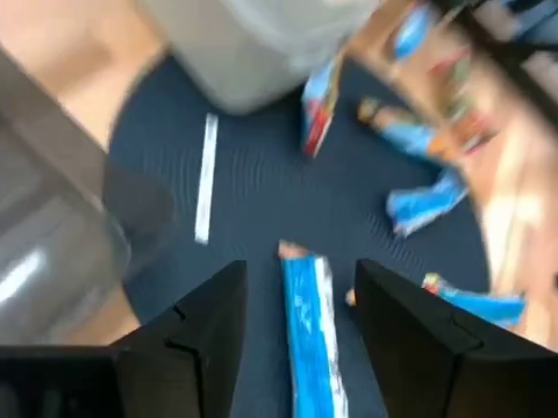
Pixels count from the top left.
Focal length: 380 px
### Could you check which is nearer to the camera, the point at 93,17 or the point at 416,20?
The point at 93,17.

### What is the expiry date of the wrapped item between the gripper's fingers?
Can't tell from the photo

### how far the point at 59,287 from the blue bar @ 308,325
15.0 cm.

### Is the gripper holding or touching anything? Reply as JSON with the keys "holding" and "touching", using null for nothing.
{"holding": null, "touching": null}

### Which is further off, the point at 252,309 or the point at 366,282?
The point at 252,309.

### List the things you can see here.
Gripper fingers, shiny wrapped items, dark round mat, clear plastic containers, white strip, wooden surface

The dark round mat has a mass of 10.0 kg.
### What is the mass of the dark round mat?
10.0 kg

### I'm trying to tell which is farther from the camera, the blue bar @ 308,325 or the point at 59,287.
The blue bar @ 308,325.

